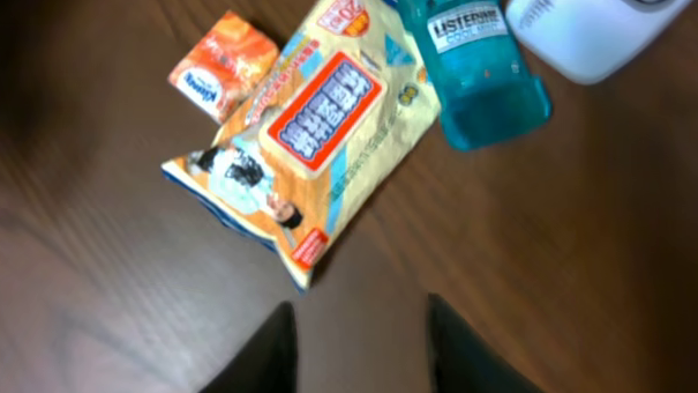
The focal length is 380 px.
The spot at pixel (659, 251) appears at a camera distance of 27.4 cm.
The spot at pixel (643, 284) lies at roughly 27.2 cm from the camera.
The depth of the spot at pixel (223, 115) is 27.3 cm.
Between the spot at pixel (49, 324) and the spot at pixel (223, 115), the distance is 21.5 cm.
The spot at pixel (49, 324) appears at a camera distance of 29.3 cm.
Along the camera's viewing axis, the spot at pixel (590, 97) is 28.8 cm out.
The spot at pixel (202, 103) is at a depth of 27.3 cm.
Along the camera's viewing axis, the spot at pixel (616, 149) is 28.3 cm out.
